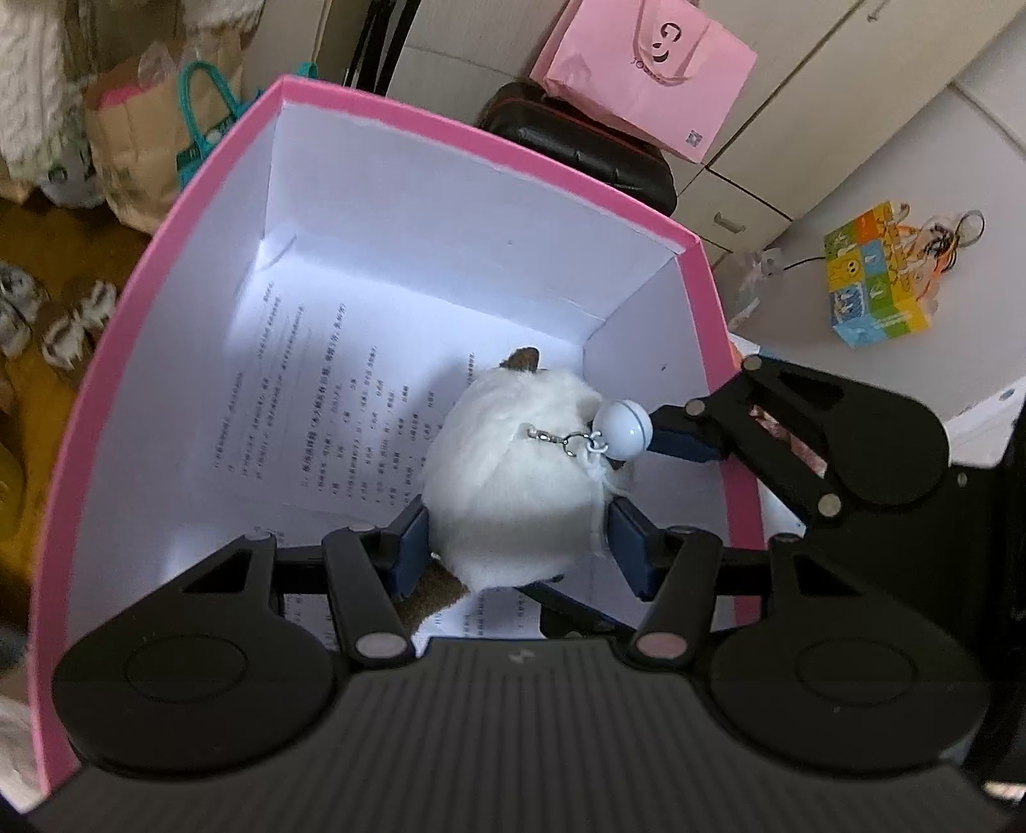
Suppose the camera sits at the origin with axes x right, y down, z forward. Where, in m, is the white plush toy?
(-0.001, 0.024, 0.135)

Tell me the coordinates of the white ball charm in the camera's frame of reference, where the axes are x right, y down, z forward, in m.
(0.031, 0.010, 0.140)

